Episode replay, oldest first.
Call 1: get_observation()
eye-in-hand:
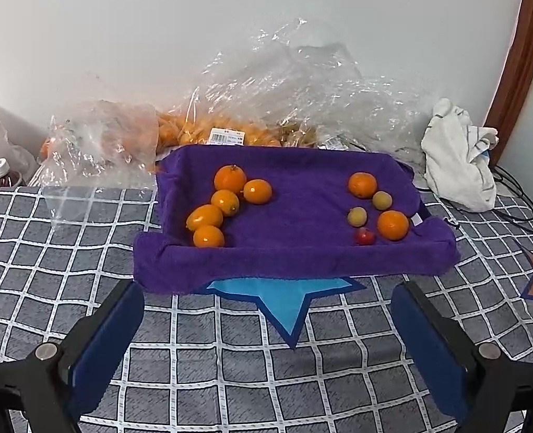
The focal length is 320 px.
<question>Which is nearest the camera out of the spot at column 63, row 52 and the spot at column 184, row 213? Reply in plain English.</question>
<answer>That's the spot at column 184, row 213.</answer>
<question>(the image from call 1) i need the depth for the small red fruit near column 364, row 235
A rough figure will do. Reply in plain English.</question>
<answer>Roughly 14 inches from the viewpoint.</answer>
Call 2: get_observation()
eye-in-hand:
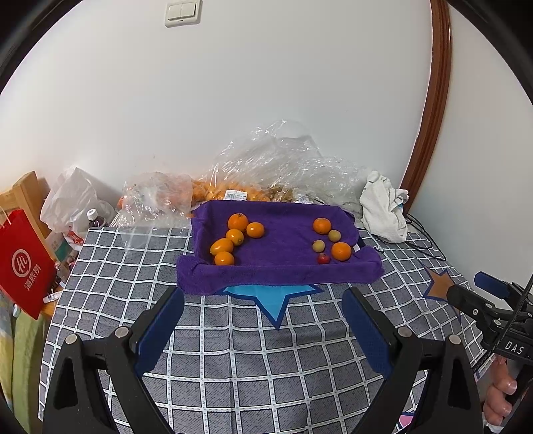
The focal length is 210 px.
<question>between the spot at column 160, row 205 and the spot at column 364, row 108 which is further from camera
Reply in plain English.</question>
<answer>That would be the spot at column 364, row 108.</answer>
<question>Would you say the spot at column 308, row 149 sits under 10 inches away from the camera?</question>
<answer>no</answer>
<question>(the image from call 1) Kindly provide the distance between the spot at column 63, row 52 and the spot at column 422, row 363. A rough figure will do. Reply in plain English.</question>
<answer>Close to 25 inches.</answer>
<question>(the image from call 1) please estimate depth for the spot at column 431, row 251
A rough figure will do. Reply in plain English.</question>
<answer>I'd estimate 13 inches.</answer>
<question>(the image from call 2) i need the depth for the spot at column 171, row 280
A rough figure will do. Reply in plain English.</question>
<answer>Somewhere near 12 inches.</answer>
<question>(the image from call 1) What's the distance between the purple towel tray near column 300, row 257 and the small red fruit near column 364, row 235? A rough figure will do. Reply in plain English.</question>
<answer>Straight line: 4 inches.</answer>
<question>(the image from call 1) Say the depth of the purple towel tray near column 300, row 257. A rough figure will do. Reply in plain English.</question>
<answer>It's 13 inches away.</answer>
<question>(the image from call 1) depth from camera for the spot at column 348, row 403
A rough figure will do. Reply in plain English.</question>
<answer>Its depth is about 9 inches.</answer>
